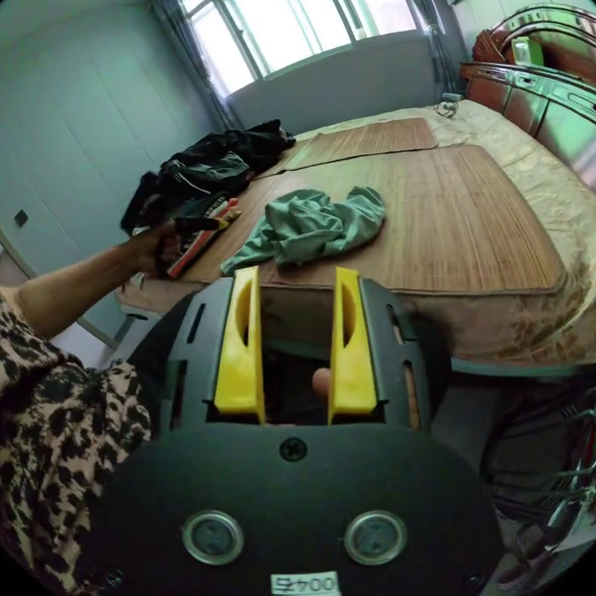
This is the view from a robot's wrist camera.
Give me the range from the camera to the surface at (221, 154). Report lengths in millimetres. Leave out the unit.
1062

whats closer to the camera the surface at (324, 113) or the surface at (119, 180)
surface at (119, 180)

Find the distance between the surface at (465, 273) and the surface at (368, 197). Report lengths in millimetres. Leave out the unit.
324

